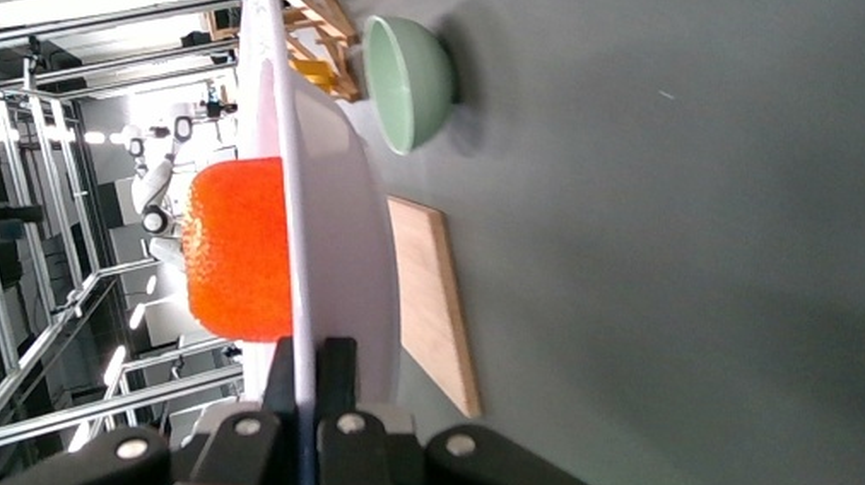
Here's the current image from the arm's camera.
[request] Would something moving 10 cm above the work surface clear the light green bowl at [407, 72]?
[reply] yes
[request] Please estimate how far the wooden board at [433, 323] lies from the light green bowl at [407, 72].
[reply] That's roughly 37.2 cm.
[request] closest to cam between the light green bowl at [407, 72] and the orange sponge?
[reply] The nearer one is the orange sponge.
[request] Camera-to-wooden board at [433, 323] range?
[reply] Depth: 81.4 cm.
